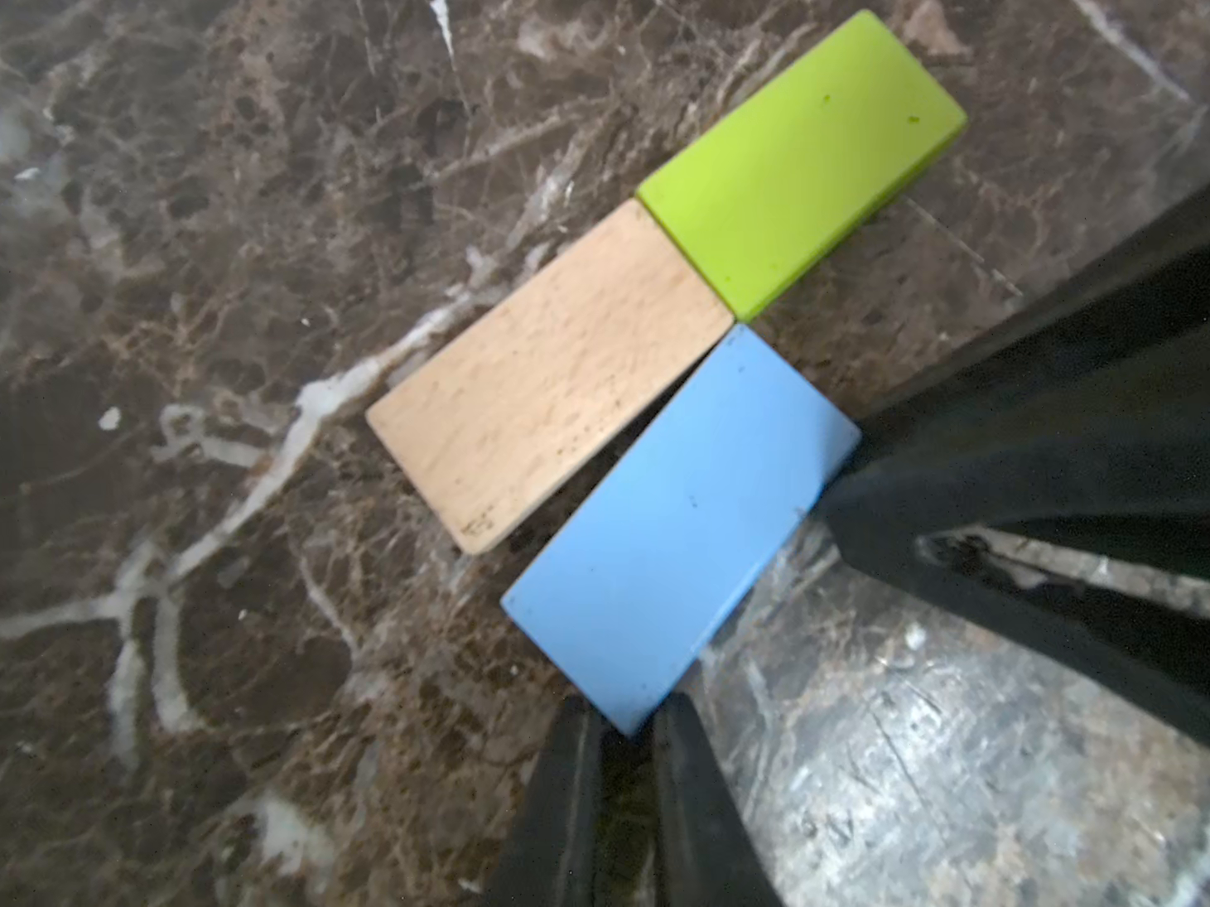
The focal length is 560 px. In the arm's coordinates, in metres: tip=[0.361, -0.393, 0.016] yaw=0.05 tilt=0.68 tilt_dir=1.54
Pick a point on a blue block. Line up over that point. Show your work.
Blue block: pixel (644, 570)
Going straight down, the gripper lands at: (624, 723)
Offset right in the picture ≈ 0.002 m
Offset up in the picture ≈ 0.024 m
Picture right, in the arm's axes = (cos(yaw), sin(yaw)) = (cos(0.05), sin(0.05)) = (0.999, 0.050)
Picture up, in the arm's axes = (-sin(yaw), cos(yaw)) = (-0.050, 0.999)
Move = offset right × picture right + offset up × picture up = 0.002 × (0.999, 0.050) + 0.024 × (-0.050, 0.999) = (0.001, 0.024) m
Target = tip + move = (0.361, -0.393) + (0.001, 0.024) = (0.362, -0.369) m
Distance to move = √(0.001² + 0.024²) = 0.024 m
Lined up already (within 0.02 m)? 0.024 ≥ 0.02, so no
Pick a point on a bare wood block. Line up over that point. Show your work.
Bare wood block: pixel (534, 387)
Going straight down, the gripper lands at: (624, 723)
Offset right in the picture ≈ -0.016 m
Offset up in the picture ≈ 0.053 m
Picture right, in the arm's axes = (cos(yaw), sin(yaw)) = (cos(0.05), sin(0.05)) = (0.999, 0.050)
Picture up, in the arm's axes = (-sin(yaw), cos(yaw)) = (-0.050, 0.999)
Move = offset right × picture right + offset up × picture up = -0.016 × (0.999, 0.050) + 0.053 × (-0.050, 0.999) = (-0.019, 0.052) m
Target = tip + move = (0.361, -0.393) + (-0.019, 0.052) = (0.342, -0.341) m
Distance to move = √((-0.019)² + 0.052²) = 0.055 m
Lined up already (within 0.02 m)? 0.055 ≥ 0.02, so no
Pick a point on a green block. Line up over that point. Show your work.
Green block: pixel (772, 187)
Going straight down, the gripper lands at: (624, 723)
Offset right in the picture ≈ 0.026 m
Offset up in the picture ≈ 0.088 m
Picture right, in the arm's axes = (cos(yaw), sin(yaw)) = (cos(0.05), sin(0.05)) = (0.999, 0.050)
Picture up, in the arm's axes = (-sin(yaw), cos(yaw)) = (-0.050, 0.999)
Move = offset right × picture right + offset up × picture up = 0.026 × (0.999, 0.050) + 0.088 × (-0.050, 0.999) = (0.022, 0.089) m
Target = tip + move = (0.361, -0.393) + (0.022, 0.089) = (0.383, -0.304) m
Distance to move = √(0.022² + 0.089²) = 0.092 m
Lined up already (within 0.02 m)? 0.092 ≥ 0.02, so no
